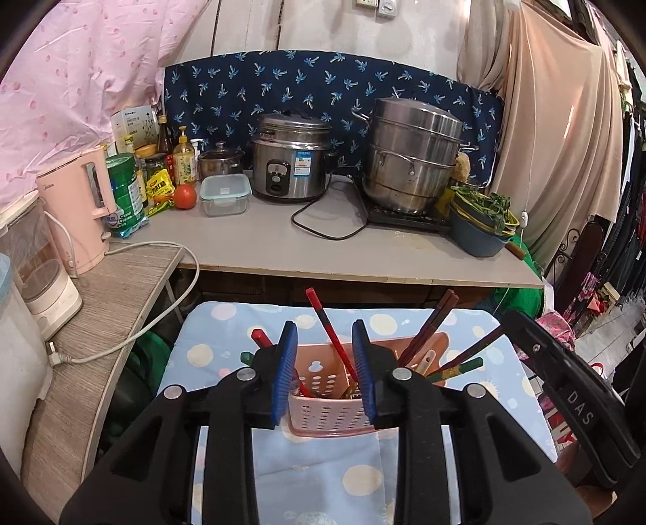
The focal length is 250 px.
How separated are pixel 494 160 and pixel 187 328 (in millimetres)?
1204

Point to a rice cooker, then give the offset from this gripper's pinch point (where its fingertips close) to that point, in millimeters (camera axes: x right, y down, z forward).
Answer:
(293, 162), offset (-86, -314, 522)

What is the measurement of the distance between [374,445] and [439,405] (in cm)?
29.0

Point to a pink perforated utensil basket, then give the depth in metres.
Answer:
[323, 416], 0.226 metres

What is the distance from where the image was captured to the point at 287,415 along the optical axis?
0.974 feet

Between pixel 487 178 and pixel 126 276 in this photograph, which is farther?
pixel 487 178

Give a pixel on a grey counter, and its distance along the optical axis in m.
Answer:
[363,250], 0.589 m

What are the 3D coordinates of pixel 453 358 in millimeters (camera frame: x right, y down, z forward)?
(240, 178, 392)

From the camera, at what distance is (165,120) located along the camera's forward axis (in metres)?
0.64

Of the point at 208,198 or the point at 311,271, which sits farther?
the point at 208,198

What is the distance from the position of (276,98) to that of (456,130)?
0.64 meters

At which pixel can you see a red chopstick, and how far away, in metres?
(329, 331), 0.230 metres

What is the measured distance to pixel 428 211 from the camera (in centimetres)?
71.5

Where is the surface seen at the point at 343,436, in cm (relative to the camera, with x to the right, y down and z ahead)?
(2.6, 23.6, 27.6)

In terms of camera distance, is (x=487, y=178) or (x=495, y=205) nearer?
(x=495, y=205)

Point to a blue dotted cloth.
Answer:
[331, 477]

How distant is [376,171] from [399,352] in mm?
540

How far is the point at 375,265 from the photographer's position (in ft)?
1.80

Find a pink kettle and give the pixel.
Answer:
(81,210)

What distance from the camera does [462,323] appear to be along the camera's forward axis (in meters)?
0.46

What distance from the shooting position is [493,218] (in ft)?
1.78

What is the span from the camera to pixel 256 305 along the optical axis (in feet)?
1.52

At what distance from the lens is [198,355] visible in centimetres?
35.3
